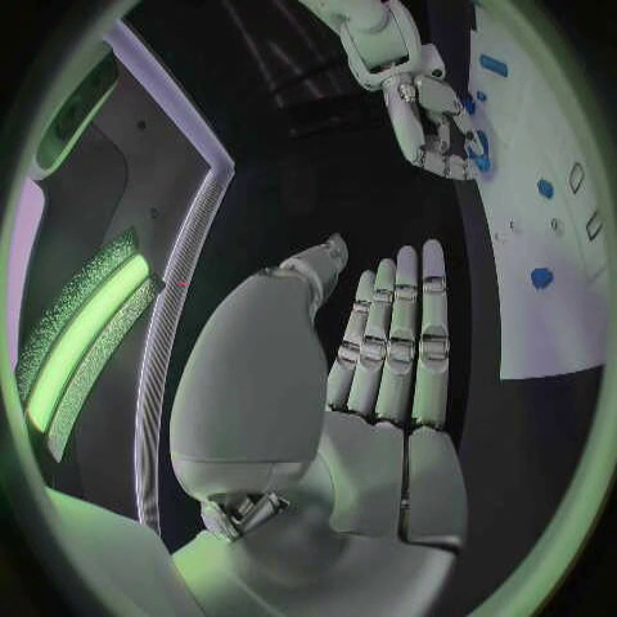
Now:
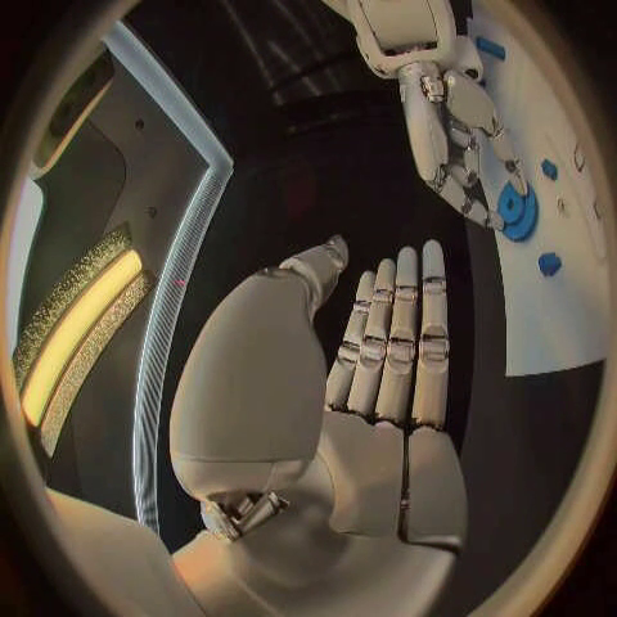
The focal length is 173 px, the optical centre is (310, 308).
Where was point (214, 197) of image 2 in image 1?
[215, 199]
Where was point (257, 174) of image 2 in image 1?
[258, 176]
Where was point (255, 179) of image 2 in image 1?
[256, 181]
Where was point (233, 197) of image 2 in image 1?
[234, 199]
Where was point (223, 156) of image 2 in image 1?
[223, 157]
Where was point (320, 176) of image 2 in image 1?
[321, 179]
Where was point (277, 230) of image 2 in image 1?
[278, 233]
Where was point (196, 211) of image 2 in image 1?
[197, 213]
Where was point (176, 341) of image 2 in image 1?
[177, 343]
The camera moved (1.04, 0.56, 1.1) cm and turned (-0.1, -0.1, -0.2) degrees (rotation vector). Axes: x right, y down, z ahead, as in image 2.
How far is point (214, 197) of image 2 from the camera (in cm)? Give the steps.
Same point in image 1: (215, 199)
Lens distortion: too large to triangulate
Depth ≈ 131.3 cm
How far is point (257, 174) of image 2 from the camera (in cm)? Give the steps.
Same point in image 1: (258, 176)
Lens distortion: too large to triangulate
Depth ≈ 121.7 cm
